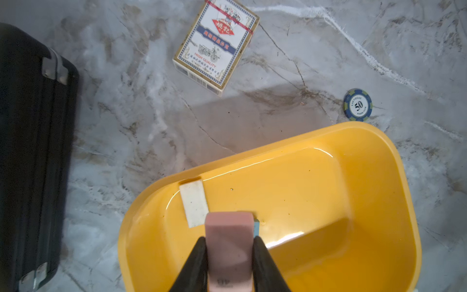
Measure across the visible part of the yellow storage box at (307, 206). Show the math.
Actual size ≈ 23.3 cm
Opposite edges: (130, 206), (413, 206)
Size in the image = 413 - 130 = 283 px
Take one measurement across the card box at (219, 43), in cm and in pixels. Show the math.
Actual size ≈ 5.6 cm
Opposite edges: (191, 28), (240, 55)
Size in the image = √((240 - 191)² + (55 - 28)²) = 56 px
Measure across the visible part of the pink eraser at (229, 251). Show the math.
Actual size ≈ 2.2 cm
Opposite edges: (207, 251), (252, 251)
Size in the image = 252 - 207 = 45 px
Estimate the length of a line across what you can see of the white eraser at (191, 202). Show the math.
Actual size ≈ 2.4 cm
Opposite edges: (183, 205), (206, 199)
Size in the image = √((206 - 183)² + (205 - 199)²) = 24 px
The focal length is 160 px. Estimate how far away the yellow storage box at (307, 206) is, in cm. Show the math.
Distance from the camera = focal length · actual size / size in the image = 160 · 23.3 / 283 = 13.2 cm
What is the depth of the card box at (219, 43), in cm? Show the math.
Distance from the camera = focal length · actual size / size in the image = 160 · 5.6 / 56 = 16.0 cm
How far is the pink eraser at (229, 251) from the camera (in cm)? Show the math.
Distance from the camera = focal length · actual size / size in the image = 160 · 2.2 / 45 = 7.8 cm
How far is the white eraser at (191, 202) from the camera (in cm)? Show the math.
Distance from the camera = focal length · actual size / size in the image = 160 · 2.4 / 24 = 16.0 cm
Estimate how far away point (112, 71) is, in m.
0.176
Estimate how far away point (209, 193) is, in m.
0.184
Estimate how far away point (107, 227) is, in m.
0.176
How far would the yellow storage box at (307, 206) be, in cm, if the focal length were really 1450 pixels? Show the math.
Distance from the camera = focal length · actual size / size in the image = 1450 · 23.3 / 283 = 119.4 cm
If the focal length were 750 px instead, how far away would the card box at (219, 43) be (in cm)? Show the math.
Distance from the camera = focal length · actual size / size in the image = 750 · 5.6 / 56 = 75.0 cm
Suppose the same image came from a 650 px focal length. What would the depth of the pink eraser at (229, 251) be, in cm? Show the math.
Distance from the camera = focal length · actual size / size in the image = 650 · 2.2 / 45 = 31.8 cm
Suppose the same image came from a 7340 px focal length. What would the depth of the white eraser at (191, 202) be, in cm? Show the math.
Distance from the camera = focal length · actual size / size in the image = 7340 · 2.4 / 24 = 734.0 cm
